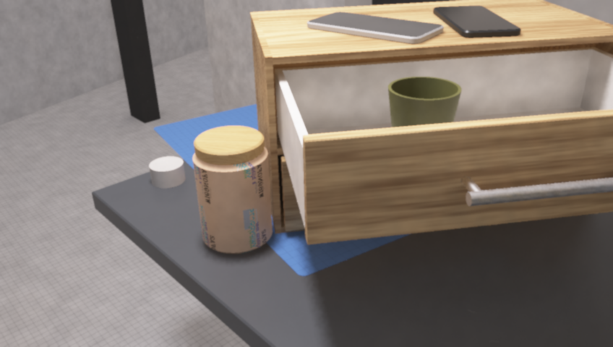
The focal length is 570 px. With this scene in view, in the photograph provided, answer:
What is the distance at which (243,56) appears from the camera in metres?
2.12

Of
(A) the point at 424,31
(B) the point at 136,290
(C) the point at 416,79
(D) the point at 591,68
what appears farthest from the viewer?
(B) the point at 136,290

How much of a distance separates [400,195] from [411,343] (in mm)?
153

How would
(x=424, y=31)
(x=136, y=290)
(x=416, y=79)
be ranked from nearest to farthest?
(x=416, y=79) → (x=424, y=31) → (x=136, y=290)

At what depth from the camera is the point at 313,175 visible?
435 mm

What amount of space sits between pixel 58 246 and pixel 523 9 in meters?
1.67

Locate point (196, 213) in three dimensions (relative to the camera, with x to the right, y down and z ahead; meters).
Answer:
(-0.142, 0.052, 0.732)

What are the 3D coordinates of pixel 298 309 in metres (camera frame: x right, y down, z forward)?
(-0.008, 0.136, 0.563)

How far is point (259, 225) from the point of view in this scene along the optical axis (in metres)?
0.64

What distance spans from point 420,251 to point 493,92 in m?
0.22

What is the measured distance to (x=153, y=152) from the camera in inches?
100.84

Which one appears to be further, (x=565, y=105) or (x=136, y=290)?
(x=136, y=290)

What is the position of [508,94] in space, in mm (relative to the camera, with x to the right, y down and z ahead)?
(247, -97, 693)

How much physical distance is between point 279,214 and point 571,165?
12.96 inches

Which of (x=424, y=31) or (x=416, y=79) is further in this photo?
(x=424, y=31)

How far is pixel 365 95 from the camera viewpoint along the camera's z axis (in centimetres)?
66.5

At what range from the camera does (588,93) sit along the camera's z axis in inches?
27.54

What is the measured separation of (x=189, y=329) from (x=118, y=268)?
0.39 meters

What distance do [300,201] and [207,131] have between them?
185 mm

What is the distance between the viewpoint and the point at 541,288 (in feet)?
1.92

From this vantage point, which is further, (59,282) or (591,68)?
(59,282)

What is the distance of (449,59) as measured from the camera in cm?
66.1

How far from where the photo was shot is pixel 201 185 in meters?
0.62
